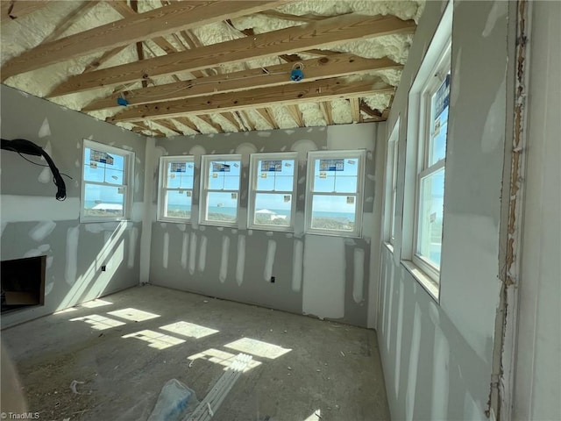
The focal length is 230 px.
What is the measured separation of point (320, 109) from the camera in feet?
10.4

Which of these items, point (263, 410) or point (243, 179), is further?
point (243, 179)

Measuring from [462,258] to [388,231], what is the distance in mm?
2292

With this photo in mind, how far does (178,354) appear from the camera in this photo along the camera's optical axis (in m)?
2.38

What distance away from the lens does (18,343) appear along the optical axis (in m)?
2.43

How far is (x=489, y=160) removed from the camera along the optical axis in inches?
24.0

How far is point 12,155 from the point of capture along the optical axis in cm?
273

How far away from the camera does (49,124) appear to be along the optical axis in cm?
307

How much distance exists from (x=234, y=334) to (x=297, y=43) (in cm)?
309

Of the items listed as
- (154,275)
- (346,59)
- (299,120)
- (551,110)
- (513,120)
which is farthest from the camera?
(154,275)

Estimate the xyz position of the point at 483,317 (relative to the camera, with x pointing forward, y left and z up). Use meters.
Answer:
(0.59, -0.52, -0.27)

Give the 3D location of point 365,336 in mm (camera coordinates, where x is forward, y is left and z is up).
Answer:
(2959, -1097, -1614)

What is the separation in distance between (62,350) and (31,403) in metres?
0.74

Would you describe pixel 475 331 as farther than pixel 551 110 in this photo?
Yes

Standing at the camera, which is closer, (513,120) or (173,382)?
(513,120)

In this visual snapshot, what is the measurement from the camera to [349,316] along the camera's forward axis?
10.7 ft

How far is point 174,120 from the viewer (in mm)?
3869

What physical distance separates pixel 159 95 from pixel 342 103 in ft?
7.49

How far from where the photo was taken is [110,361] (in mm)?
2219

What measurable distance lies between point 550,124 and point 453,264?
515mm

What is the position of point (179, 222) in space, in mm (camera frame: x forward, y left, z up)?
(4336, 1904, -223)

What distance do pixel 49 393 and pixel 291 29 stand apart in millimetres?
3453

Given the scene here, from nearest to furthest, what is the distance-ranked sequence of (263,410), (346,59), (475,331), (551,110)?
(551,110), (475,331), (263,410), (346,59)
